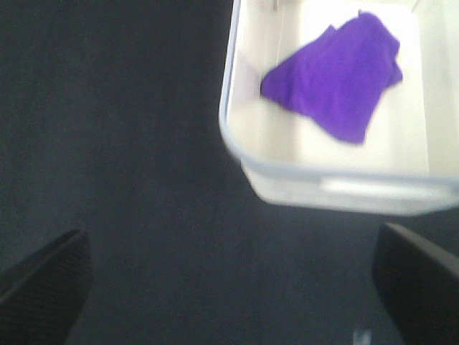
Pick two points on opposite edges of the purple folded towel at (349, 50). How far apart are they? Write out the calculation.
True size: about 16.6 cm
Endpoints: (309, 116), (372, 13)
Size in the image = sqrt((372 - 309)^2 + (116 - 13)^2) = 121 px
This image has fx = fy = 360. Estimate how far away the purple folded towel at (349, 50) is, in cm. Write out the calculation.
Distance from the camera = focal length * true size / size in the image = 360 * 16.6 / 121 = 49.4 cm
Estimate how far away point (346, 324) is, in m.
0.40
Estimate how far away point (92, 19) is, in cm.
56.2
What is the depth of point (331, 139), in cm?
45.8
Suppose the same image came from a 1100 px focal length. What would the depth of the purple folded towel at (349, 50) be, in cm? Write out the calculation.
Distance from the camera = focal length * true size / size in the image = 1100 * 16.6 / 121 = 150.9 cm
